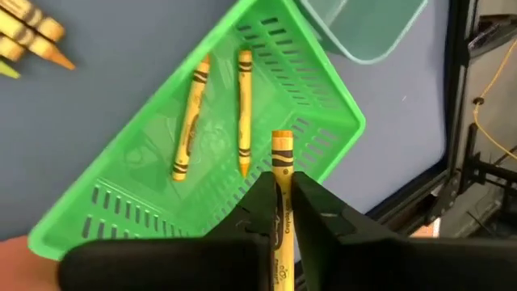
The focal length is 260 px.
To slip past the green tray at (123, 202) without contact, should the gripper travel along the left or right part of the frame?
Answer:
right
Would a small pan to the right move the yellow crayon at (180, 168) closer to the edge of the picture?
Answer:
yes
